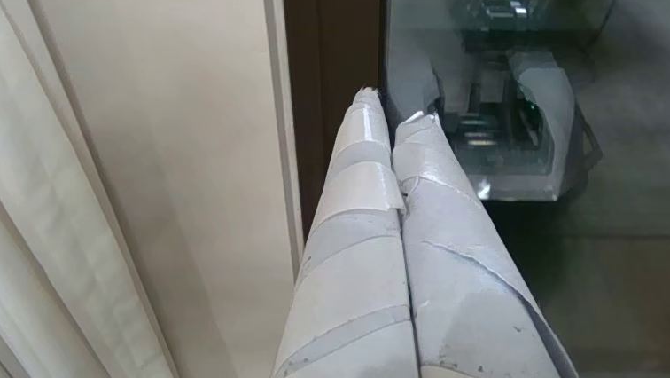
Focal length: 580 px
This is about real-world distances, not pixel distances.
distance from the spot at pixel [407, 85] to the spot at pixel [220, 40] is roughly 23.8 cm
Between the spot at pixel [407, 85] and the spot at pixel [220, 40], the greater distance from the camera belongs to the spot at pixel [407, 85].
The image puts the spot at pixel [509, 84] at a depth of 65.7 cm.
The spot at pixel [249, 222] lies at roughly 65.3 cm from the camera.
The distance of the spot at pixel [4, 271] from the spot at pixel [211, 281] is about 28.1 cm.
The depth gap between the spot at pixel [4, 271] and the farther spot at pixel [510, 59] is 16.2 cm.
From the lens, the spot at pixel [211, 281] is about 72.3 cm away.
